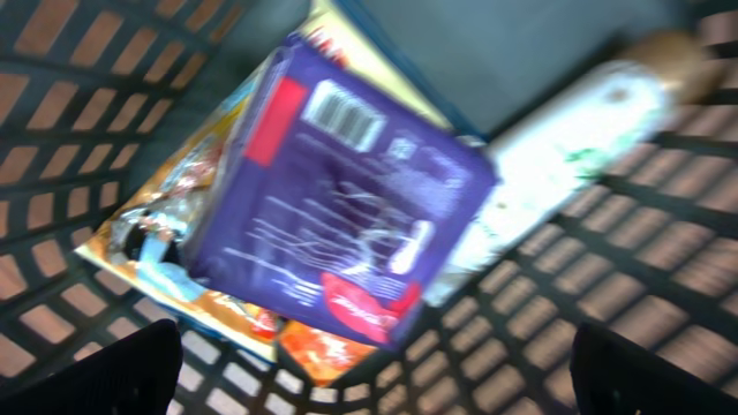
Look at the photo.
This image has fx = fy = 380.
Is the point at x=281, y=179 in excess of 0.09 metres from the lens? yes
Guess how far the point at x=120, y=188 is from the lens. 24.7 centimetres
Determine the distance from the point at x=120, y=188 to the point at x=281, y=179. 14.8 centimetres
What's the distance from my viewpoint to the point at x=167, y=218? 22.1 centimetres
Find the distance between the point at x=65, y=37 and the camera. 14.5 centimetres
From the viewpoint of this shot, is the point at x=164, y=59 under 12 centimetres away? no
